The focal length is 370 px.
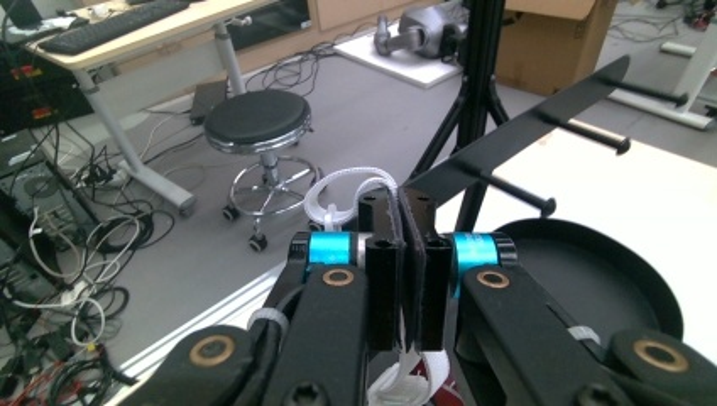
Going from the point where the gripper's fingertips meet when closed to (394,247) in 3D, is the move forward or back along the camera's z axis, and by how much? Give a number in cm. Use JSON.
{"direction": "back", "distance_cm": 3.1}

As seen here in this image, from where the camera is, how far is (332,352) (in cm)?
5.4

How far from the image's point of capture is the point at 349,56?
243.9cm

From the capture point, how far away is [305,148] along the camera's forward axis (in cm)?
168.4

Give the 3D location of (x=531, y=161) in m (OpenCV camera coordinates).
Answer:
(0.227, -0.053, 0.474)

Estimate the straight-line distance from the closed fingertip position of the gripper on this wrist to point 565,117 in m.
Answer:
0.15

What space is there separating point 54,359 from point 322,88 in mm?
1713

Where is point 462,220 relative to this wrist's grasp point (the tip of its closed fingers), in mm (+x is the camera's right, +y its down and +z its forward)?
(56, 5, 120)

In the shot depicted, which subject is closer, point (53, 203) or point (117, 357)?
point (117, 357)

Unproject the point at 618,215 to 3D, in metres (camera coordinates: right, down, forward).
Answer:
(0.279, 0.015, 0.388)

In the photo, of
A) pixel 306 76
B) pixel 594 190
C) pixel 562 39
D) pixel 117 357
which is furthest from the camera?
pixel 306 76

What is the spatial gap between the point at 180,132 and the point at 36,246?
2.913ft

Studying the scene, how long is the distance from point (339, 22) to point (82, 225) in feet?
6.93

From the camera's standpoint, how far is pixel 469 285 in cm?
7.0

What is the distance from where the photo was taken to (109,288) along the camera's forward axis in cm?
117.7

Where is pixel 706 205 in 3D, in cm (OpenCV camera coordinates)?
(37.8, 0.4, 39.3)

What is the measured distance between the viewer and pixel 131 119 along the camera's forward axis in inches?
81.45

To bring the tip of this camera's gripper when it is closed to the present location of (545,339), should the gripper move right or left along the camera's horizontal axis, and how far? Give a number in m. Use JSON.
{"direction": "right", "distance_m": 0.018}

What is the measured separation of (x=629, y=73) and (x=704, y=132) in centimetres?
58.8

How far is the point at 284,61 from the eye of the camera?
2.53m

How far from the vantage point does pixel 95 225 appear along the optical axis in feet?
4.45

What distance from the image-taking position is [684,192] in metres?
0.41

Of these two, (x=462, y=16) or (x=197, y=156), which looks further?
(x=462, y=16)

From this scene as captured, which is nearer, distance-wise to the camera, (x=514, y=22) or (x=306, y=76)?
(x=514, y=22)

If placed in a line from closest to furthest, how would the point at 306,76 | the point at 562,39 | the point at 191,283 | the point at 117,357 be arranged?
the point at 117,357 < the point at 191,283 < the point at 562,39 < the point at 306,76

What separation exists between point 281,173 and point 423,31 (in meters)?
1.35

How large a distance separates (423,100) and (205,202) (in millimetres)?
1203
